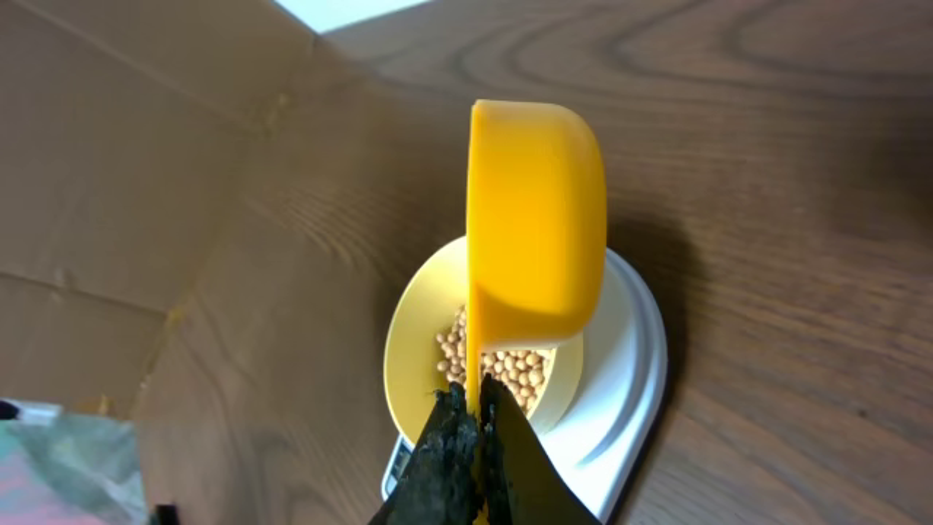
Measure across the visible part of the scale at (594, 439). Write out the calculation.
Real size ~ 4.0 cm
Opposite edges: (580, 376), (658, 405)
Apparent size = sqrt((658 - 580)**2 + (405 - 376)**2) = 83 px
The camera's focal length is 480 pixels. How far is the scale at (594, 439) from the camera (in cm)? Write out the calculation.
Distance from the camera = focal length * real size / apparent size = 480 * 4.0 / 83 = 23.1 cm
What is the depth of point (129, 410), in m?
0.881
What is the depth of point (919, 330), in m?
0.190
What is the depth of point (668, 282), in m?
0.268
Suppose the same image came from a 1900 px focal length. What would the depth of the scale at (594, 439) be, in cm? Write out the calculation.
Distance from the camera = focal length * real size / apparent size = 1900 * 4.0 / 83 = 91.6 cm
